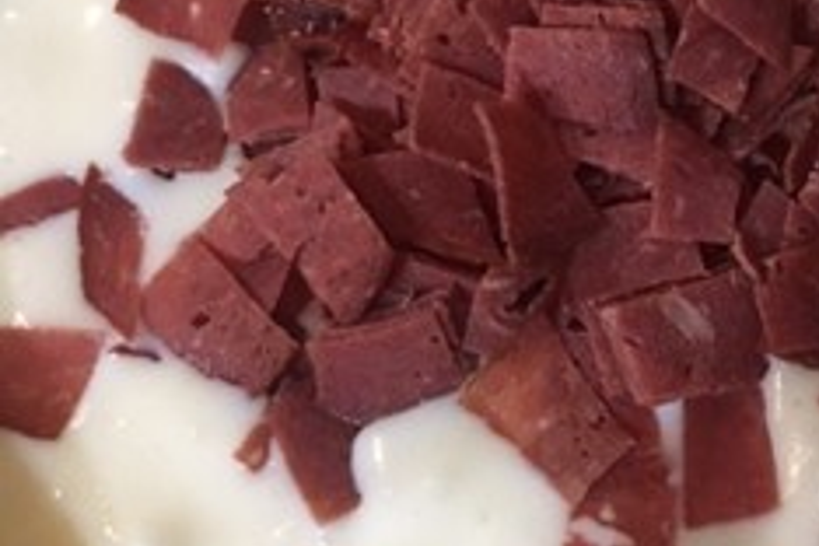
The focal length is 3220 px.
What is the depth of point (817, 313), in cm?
37.8
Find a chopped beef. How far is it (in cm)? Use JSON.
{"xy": [547, 124], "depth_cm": 38.6}
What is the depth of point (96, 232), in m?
0.405
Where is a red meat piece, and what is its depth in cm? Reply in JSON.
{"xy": [547, 411], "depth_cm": 37.7}
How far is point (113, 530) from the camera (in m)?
0.389
